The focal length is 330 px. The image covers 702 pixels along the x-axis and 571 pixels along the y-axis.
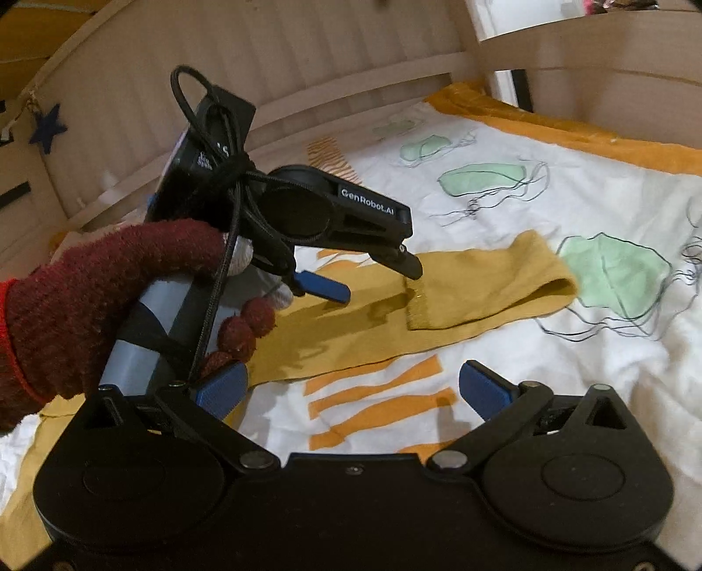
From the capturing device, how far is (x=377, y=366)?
0.719 ft

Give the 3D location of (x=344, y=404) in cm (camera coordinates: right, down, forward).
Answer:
(-0.7, 7.5, 20.3)

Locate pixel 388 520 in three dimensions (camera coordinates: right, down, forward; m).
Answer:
(0.005, 0.037, 0.043)

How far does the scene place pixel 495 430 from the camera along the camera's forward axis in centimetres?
6.6

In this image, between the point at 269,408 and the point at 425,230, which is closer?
the point at 269,408

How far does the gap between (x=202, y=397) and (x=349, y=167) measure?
0.679 metres

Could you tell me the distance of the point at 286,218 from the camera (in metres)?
0.170

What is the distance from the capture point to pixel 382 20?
0.848 m

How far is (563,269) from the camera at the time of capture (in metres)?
0.195

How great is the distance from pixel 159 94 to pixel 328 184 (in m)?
1.254

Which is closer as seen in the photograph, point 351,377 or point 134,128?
point 351,377

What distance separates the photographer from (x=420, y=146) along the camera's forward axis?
65.1 cm

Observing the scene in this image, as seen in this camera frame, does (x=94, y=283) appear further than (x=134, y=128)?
No

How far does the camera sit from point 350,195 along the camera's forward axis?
16.5cm

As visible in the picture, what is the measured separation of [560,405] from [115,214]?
1539mm

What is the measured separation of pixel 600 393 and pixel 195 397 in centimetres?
12.0

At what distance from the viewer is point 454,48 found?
0.902 metres
